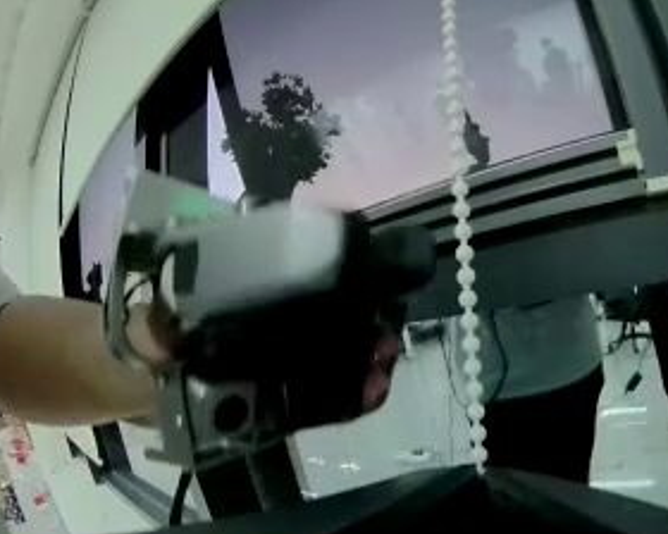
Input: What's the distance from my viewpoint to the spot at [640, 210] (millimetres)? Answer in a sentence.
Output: I'd say 216 millimeters.
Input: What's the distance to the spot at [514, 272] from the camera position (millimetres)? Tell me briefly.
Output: Approximately 295 millimeters.
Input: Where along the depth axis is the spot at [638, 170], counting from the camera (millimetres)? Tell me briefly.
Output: Roughly 210 millimeters.
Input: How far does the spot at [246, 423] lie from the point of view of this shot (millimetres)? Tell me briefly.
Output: Estimated at 168 millimeters.
